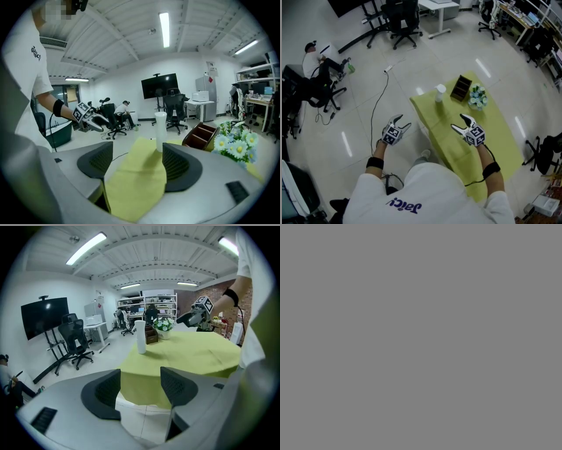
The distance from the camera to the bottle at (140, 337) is 1.2 ft.
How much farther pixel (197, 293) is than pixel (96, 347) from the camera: 3.7 ft.
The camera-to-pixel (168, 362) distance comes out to 1.0 ft.
